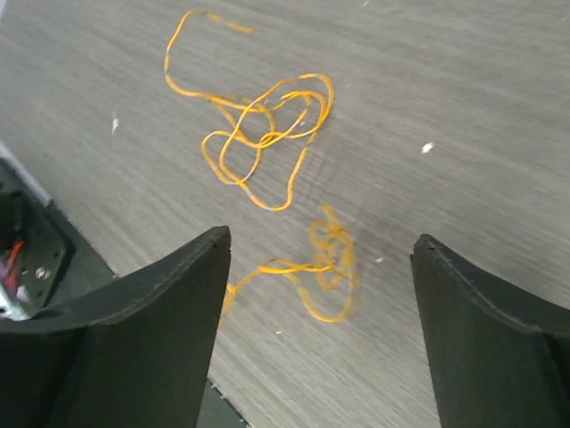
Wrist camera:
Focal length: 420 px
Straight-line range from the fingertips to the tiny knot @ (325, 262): 8.9 centimeters.
